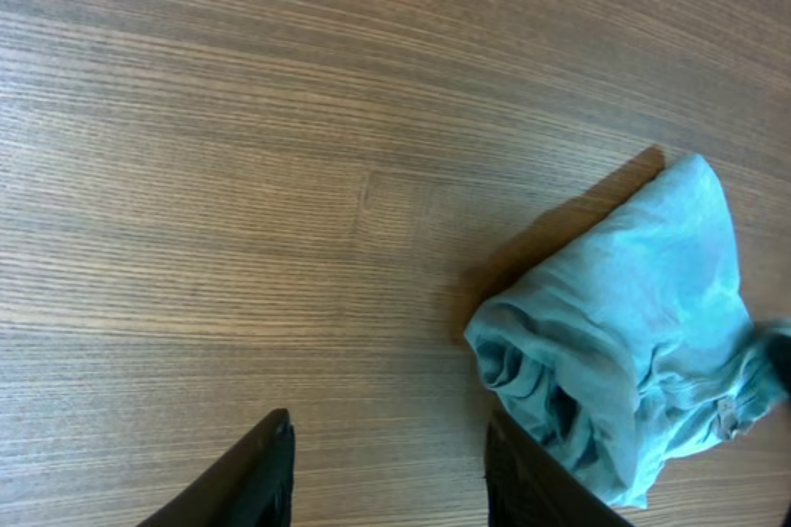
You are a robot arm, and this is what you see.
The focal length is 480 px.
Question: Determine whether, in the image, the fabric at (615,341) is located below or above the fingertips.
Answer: above

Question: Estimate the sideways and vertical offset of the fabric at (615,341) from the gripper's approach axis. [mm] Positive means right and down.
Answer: [131, 91]

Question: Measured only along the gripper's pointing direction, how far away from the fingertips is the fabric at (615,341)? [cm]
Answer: 15.9

